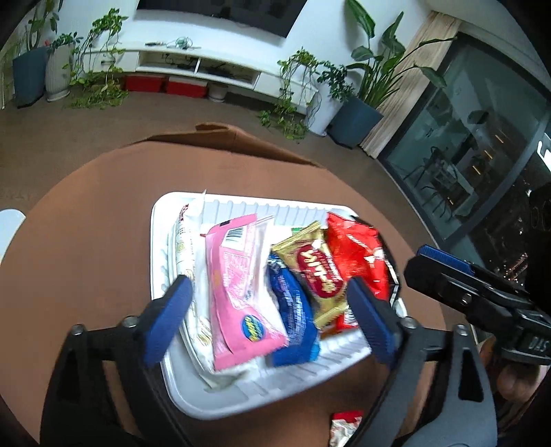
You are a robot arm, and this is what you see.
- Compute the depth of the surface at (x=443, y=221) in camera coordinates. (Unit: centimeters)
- Roughly 183 centimetres
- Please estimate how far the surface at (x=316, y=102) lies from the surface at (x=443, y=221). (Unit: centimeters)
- Roughly 191 centimetres
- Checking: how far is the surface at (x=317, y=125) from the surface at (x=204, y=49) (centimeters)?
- Roughly 125 centimetres
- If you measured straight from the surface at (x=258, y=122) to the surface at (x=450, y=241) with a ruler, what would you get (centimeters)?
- Roughly 230 centimetres
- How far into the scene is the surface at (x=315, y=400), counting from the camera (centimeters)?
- Roughly 14 centimetres
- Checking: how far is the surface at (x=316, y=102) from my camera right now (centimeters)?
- Roughly 169 centimetres
